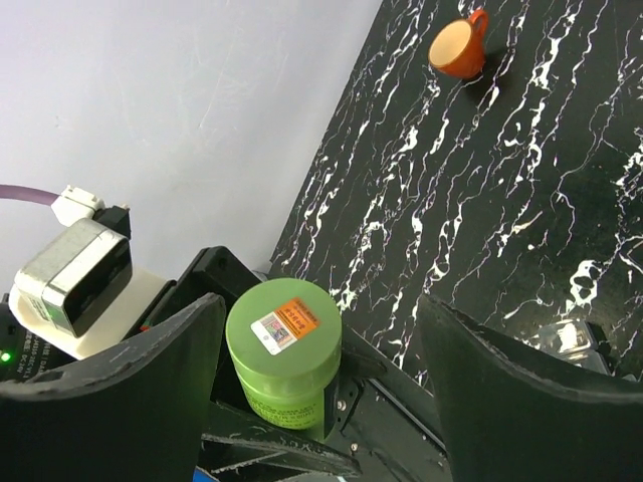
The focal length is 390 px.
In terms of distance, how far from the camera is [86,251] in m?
0.17

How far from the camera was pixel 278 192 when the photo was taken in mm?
804

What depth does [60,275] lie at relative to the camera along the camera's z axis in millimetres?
159

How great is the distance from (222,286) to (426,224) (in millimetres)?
359

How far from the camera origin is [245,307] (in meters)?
0.17

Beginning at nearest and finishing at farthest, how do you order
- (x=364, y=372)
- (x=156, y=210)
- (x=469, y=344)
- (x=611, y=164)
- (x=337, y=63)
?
(x=469, y=344)
(x=364, y=372)
(x=611, y=164)
(x=156, y=210)
(x=337, y=63)

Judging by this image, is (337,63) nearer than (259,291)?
No

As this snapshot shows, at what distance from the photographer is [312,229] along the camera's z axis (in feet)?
2.35

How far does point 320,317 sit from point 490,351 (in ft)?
0.29

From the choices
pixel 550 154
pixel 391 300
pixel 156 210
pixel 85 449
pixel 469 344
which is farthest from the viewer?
pixel 156 210

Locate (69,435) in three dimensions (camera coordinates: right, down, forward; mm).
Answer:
(-42, 32, 64)

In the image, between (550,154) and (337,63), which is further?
(337,63)

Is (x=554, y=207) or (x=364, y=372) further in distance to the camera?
(x=554, y=207)

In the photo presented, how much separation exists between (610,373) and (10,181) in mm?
775

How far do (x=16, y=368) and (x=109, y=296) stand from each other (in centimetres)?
7.0

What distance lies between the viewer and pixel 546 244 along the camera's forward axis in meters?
0.40

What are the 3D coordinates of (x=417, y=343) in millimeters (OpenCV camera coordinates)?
(112, 120, 479)

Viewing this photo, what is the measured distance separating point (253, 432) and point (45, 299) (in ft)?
0.35

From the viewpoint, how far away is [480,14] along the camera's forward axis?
1.593 feet

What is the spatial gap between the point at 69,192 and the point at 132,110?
0.51 meters

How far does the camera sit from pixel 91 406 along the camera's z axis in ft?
0.23

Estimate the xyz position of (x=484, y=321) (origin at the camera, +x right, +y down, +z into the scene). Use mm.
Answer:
(171, 82, 421)

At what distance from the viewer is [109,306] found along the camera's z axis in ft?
0.64
